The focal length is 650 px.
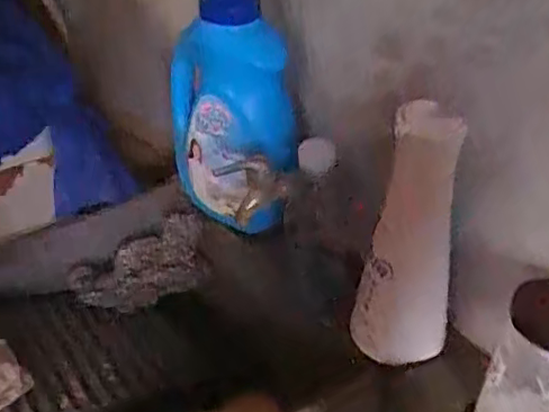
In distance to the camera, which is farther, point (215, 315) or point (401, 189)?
point (215, 315)

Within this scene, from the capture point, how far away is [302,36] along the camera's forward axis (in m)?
0.625

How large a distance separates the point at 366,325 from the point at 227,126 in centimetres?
24.4

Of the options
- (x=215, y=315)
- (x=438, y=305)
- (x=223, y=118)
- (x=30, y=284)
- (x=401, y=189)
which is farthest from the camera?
(x=215, y=315)

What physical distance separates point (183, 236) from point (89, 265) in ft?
0.388

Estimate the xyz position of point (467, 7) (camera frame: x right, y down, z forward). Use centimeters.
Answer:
(14.8, -15.3, 51.7)

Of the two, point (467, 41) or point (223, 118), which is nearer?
point (467, 41)

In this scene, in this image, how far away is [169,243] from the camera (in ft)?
2.570

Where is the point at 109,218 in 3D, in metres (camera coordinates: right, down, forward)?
(-0.199, 0.016, 0.774)

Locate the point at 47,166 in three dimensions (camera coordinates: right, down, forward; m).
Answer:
(-0.260, -0.046, 0.731)

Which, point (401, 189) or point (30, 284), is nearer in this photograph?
point (401, 189)

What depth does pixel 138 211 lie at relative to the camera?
79.7 centimetres

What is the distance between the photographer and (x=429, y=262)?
55.5 cm

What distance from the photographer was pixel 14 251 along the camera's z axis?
736mm

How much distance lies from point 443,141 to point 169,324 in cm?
44.5

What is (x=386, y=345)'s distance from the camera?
23.04 inches

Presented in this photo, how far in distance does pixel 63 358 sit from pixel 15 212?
18.8 cm

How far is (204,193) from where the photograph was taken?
2.425 ft

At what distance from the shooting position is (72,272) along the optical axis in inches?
29.88

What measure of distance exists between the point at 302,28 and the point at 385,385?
0.335 meters

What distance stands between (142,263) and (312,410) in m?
0.308

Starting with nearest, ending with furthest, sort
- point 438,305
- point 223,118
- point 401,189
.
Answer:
point 401,189 → point 438,305 → point 223,118

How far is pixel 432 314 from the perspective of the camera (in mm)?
579
